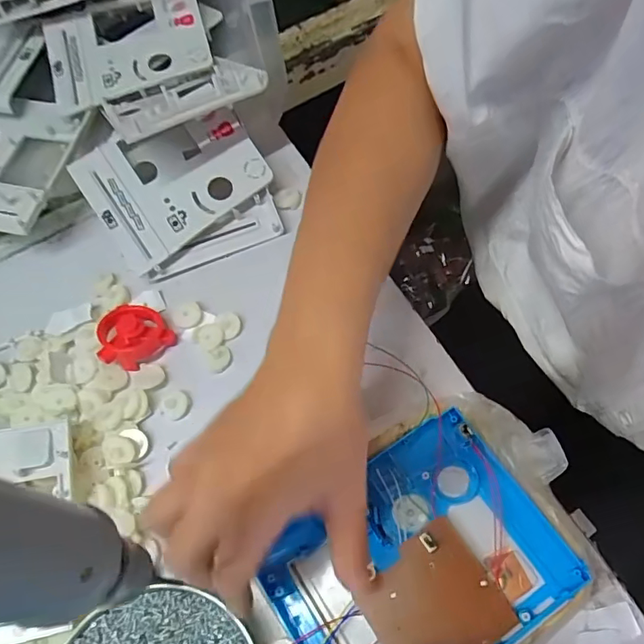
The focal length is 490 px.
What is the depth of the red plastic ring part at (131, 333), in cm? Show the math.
Endpoints: (97, 337), (177, 337)
Actual size ≈ 6.4 cm
Apparent size = 177 - 97 = 80 px
Depth = focal length · actual size / apparent size = 490 · 6.4 / 80 = 39.2 cm
